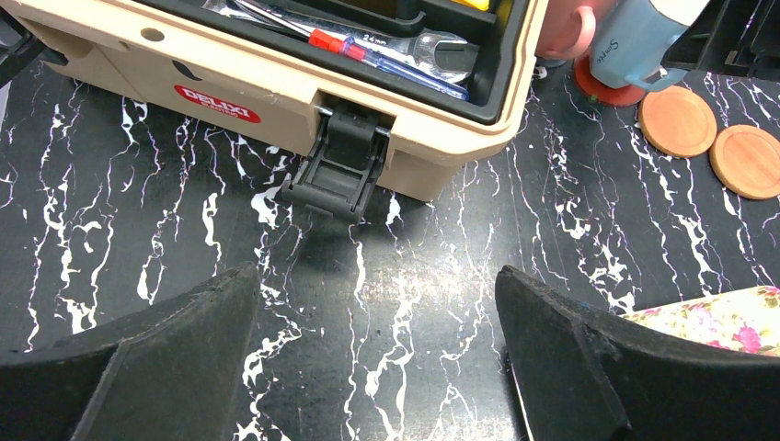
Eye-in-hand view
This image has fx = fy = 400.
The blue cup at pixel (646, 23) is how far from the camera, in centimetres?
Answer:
36.3 cm, roughly.
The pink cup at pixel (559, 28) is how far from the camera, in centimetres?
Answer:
39.6 cm, roughly.
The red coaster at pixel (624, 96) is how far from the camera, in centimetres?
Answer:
45.4 cm, roughly.
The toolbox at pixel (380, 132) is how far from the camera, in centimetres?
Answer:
24.7 cm, roughly.
